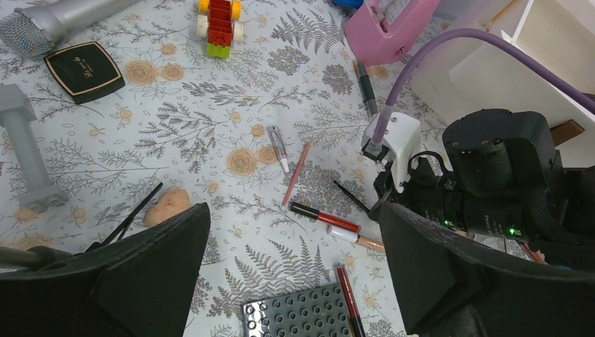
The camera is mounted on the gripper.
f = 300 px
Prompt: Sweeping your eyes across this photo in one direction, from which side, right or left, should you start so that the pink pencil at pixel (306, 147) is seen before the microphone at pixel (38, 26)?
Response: right

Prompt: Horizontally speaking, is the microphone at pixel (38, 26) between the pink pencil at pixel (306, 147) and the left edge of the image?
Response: yes

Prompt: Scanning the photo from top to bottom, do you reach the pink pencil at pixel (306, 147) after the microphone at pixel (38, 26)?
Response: yes

